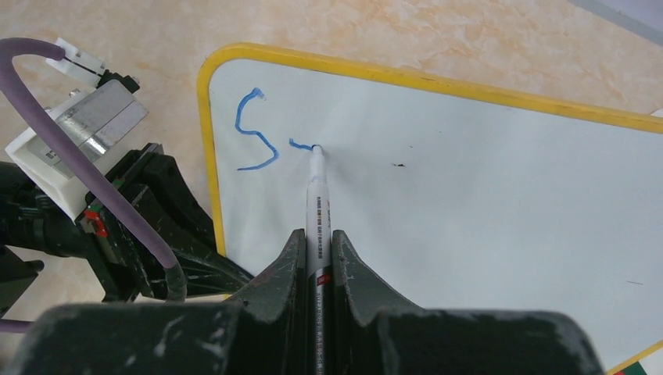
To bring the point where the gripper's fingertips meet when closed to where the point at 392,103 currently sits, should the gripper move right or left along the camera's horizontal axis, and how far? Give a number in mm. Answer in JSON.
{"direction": "right", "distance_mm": 32}

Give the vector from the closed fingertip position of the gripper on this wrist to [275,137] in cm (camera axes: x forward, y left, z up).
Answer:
(2.9, 2.5, 4.8)

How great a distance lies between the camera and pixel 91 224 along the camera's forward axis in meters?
0.188

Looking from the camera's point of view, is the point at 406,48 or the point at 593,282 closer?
the point at 593,282

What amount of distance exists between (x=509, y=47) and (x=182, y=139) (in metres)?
0.392

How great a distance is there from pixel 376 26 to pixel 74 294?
0.442m

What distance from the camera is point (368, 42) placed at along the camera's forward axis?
39.4 centimetres

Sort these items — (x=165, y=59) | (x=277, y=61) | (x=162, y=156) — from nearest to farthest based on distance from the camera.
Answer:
(x=277, y=61) → (x=162, y=156) → (x=165, y=59)

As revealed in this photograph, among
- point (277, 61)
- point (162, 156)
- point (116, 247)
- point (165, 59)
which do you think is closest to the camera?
point (277, 61)

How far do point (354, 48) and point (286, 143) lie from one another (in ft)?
0.856

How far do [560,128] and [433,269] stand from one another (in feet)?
0.395

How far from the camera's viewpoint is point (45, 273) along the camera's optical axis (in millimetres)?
348

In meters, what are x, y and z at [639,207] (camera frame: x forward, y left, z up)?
(0.184, -0.170, -0.010)

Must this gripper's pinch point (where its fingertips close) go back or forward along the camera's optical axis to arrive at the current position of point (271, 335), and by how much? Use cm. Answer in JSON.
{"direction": "back", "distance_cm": 10.6}

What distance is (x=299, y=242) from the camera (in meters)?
0.115

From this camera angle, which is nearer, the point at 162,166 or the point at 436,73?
the point at 162,166

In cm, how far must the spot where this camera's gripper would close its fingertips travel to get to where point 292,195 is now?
6.0

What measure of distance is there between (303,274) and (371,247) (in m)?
0.141

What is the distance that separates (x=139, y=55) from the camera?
382 millimetres

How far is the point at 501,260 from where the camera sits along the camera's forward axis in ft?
0.727

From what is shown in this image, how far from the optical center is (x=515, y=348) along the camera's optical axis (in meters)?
0.031

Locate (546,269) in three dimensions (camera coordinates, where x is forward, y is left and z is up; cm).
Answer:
(22.3, -14.3, -5.4)

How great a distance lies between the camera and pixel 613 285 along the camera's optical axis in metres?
0.228

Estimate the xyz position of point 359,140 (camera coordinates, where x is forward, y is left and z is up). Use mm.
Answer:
(174, -14, 25)

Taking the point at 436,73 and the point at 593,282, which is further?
the point at 436,73

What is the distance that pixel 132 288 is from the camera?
0.785 ft
